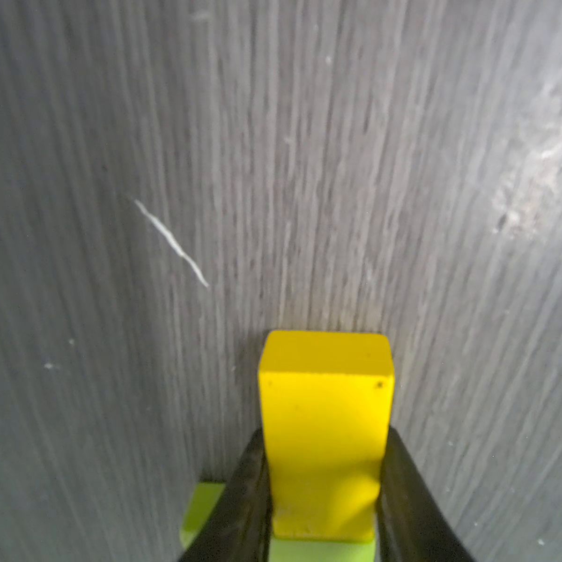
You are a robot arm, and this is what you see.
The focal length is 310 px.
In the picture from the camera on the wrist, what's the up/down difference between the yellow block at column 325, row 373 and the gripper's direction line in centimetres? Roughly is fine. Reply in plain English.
The vertical component of the yellow block at column 325, row 373's offset from the gripper axis, in the wrist image, is 4cm up.

